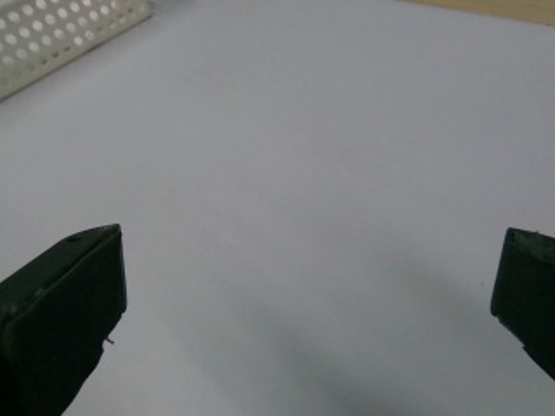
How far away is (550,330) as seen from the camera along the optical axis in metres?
0.072

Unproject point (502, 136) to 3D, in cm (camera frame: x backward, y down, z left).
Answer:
(-23.3, -4.4, -13.8)

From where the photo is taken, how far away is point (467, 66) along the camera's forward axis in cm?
28.1

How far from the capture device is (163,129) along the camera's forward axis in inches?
11.77

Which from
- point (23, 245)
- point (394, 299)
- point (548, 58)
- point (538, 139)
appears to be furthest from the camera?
point (548, 58)

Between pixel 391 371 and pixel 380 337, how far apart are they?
1.5cm

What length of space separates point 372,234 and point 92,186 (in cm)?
19.9

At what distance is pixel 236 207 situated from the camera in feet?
0.768

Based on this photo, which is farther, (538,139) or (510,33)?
(510,33)

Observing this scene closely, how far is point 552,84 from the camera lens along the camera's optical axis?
0.254m

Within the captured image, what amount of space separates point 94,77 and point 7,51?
8.0 centimetres

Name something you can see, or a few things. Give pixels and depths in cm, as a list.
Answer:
- basket [25,44]: 36.3 cm

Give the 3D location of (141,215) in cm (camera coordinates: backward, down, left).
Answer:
(-24.4, 0.5, 8.9)

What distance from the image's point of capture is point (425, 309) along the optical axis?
0.176m

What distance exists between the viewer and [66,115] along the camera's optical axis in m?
0.339

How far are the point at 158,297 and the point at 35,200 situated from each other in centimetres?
14.3

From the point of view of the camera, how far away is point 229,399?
0.541 ft
